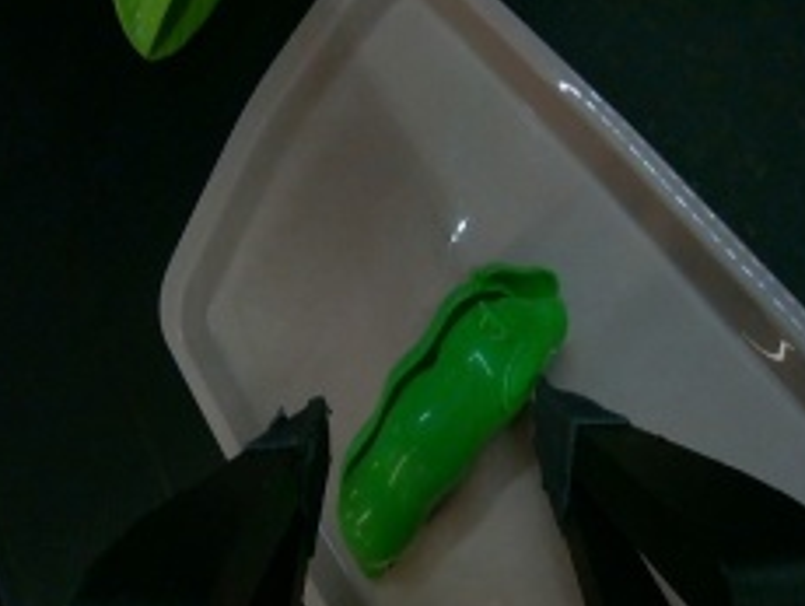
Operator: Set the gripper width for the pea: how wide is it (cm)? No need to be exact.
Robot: 3
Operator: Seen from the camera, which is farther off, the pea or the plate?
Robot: plate
